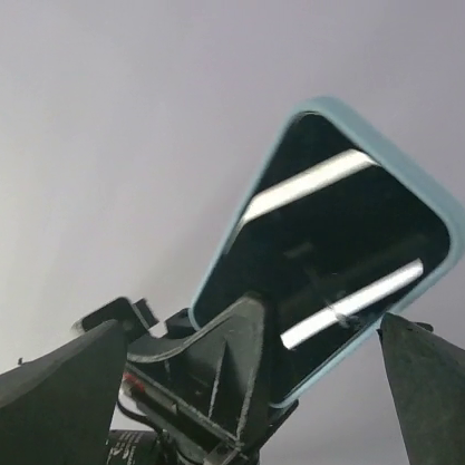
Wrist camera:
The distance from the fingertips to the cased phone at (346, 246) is 0.044 metres.
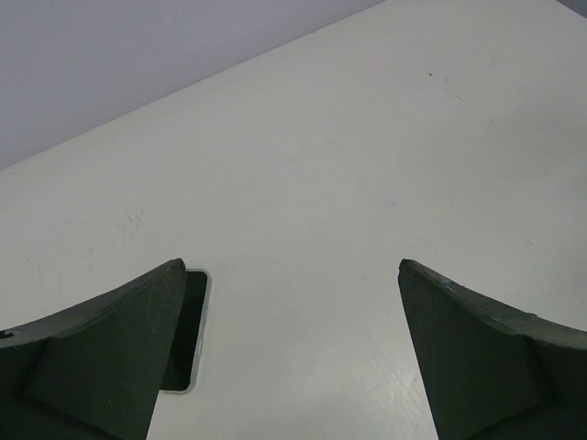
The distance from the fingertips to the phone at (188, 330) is 0.338 metres.
